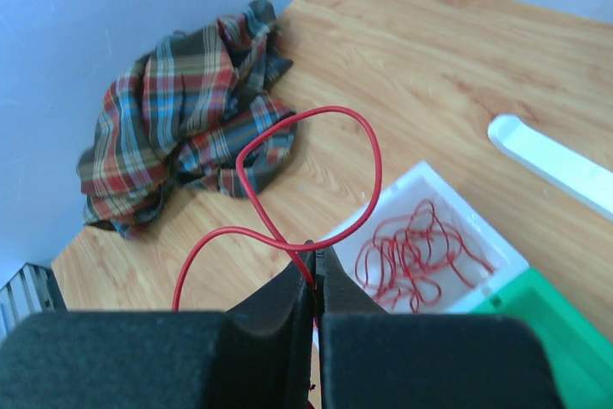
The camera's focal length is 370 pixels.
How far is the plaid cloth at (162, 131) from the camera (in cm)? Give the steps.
Physical size ≈ 26.4 cm
Opposite edges: (78, 163), (266, 92)
Size in pixels = √((266 − 78)² + (163 − 92)²) = 201 px
Depth = focal length × physical size ÷ size in pixels = 370 × 26.4 ÷ 201 = 48.6 cm
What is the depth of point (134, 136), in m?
0.439
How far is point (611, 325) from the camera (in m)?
0.284
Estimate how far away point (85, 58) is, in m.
0.514
